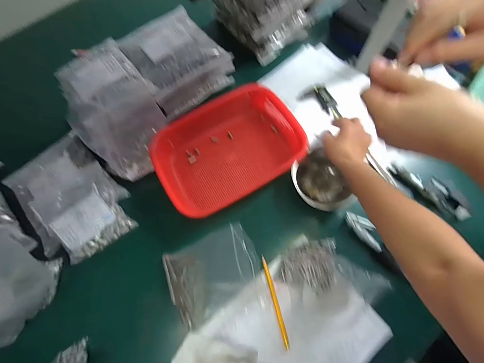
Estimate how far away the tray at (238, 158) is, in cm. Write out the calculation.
Opposite edges: (162, 187), (291, 111)
True span across the view ~ 31.9 cm
Span in pixels = sqrt((291 - 162)**2 + (187 - 111)**2) = 150 px
Focal length ~ 240 px
Distance from the camera = focal length * true span / span in pixels = 240 * 31.9 / 150 = 51.0 cm
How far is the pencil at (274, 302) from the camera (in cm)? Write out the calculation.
Opposite edges: (263, 256), (288, 350)
True span across the view ~ 17.9 cm
Span in pixels = sqrt((288 - 263)**2 + (350 - 256)**2) = 97 px
Distance from the camera = focal length * true span / span in pixels = 240 * 17.9 / 97 = 44.3 cm
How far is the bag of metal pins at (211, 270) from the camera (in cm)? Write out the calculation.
Opposite edges: (170, 296), (258, 255)
True span across the view ~ 18.6 cm
Span in pixels = sqrt((258 - 170)**2 + (296 - 255)**2) = 97 px
Distance from the camera = focal length * true span / span in pixels = 240 * 18.6 / 97 = 46.0 cm
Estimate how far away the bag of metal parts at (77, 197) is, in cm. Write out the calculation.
Opposite edges: (37, 155), (103, 249)
True span across the view ~ 24.2 cm
Span in pixels = sqrt((103 - 37)**2 + (249 - 155)**2) = 115 px
Distance from the camera = focal length * true span / span in pixels = 240 * 24.2 / 115 = 50.5 cm
